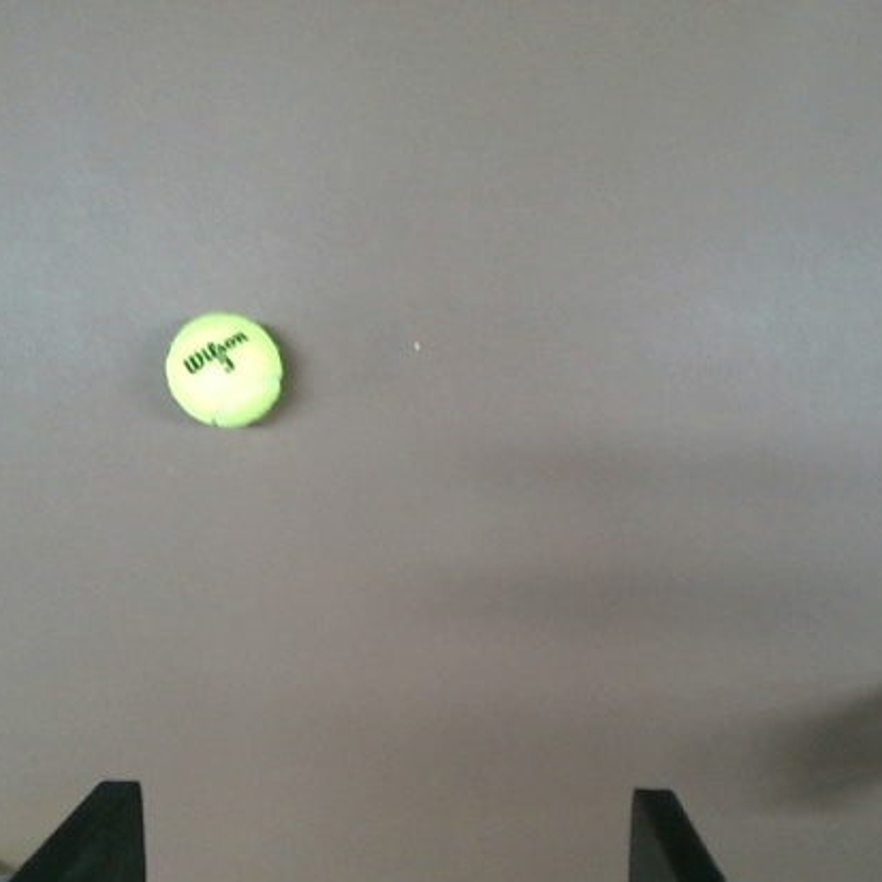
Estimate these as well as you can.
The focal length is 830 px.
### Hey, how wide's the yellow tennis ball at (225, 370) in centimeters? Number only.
6.8

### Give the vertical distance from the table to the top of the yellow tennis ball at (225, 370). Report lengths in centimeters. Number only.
6.1

